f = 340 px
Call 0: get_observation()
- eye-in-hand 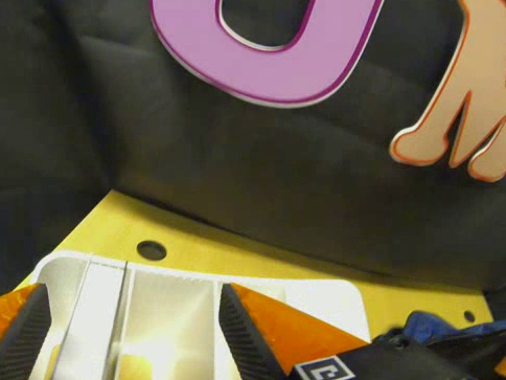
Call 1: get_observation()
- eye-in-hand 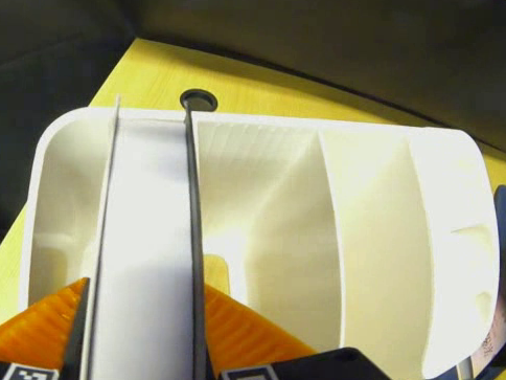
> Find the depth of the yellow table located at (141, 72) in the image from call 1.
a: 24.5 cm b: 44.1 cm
b
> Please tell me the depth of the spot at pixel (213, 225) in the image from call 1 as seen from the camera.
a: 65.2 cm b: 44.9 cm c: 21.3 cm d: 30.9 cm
d
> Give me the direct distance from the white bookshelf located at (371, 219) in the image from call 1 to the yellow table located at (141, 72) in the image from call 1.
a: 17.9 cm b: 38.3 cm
b
